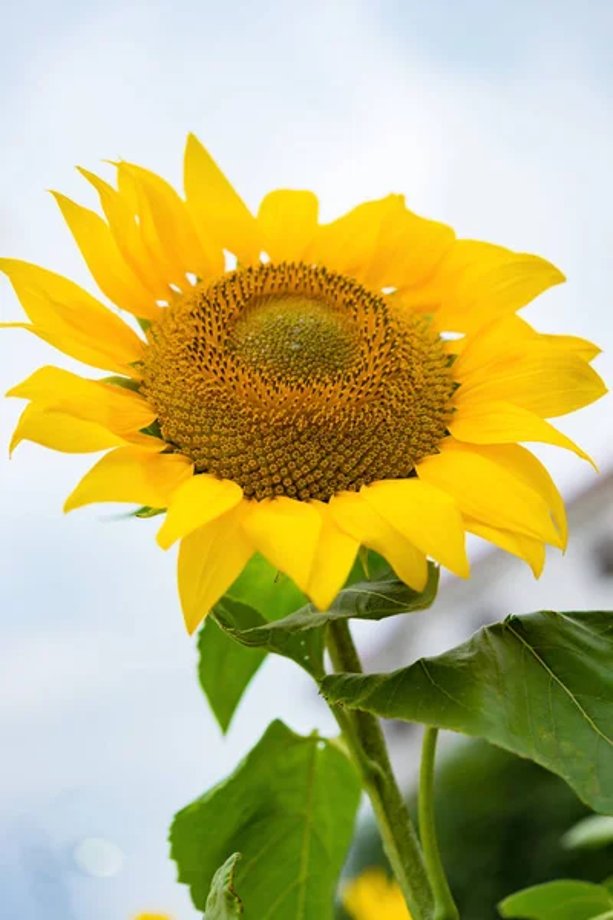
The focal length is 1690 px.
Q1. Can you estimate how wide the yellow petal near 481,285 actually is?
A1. 0.03 metres.

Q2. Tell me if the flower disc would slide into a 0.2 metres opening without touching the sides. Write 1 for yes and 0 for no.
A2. 1

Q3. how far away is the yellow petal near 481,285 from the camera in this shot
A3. 0.56 metres.

